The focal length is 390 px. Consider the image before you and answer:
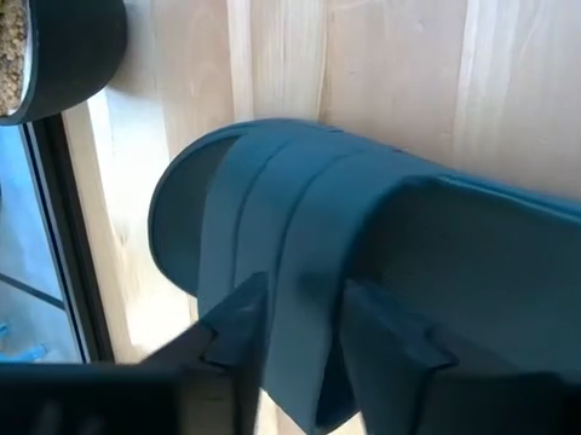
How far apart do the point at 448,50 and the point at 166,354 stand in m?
0.115

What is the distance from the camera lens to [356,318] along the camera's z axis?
0.308 feet

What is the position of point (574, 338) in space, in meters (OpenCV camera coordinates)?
(0.081, 0.035, 0.115)

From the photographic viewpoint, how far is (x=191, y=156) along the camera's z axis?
0.157 m

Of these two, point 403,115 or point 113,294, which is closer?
point 403,115

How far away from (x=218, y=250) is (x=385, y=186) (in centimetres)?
5.7

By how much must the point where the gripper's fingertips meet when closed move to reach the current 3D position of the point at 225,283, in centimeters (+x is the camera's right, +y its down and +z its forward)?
(-2.5, 0.1, 1.5)

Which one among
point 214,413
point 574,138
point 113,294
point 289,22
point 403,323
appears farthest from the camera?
point 113,294

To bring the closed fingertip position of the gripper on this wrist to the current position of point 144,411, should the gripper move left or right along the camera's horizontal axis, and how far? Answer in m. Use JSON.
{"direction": "left", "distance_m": 0.017}

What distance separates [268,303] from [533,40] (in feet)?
0.331

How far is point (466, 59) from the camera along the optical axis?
118 mm

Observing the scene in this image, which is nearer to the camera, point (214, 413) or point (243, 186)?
point (214, 413)

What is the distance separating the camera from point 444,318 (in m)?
0.131

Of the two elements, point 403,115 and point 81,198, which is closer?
point 403,115

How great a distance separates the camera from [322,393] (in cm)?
10.8

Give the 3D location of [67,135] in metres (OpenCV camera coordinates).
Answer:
(-0.140, -0.051, 0.237)

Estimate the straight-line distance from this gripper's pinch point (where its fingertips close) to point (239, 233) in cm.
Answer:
2.6

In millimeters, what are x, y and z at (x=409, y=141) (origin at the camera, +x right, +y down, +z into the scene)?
(39, -25, 133)

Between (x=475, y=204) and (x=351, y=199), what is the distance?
0.142ft

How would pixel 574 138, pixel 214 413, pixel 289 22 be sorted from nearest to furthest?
pixel 214 413
pixel 574 138
pixel 289 22

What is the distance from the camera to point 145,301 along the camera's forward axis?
0.249m

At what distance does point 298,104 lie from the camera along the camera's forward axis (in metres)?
0.148

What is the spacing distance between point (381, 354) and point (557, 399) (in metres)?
0.043

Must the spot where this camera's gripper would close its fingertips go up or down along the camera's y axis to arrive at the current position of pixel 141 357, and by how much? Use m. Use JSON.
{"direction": "down", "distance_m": 0.082}

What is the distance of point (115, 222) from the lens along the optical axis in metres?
0.238

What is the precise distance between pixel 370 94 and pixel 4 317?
3.478m

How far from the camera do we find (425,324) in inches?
2.88
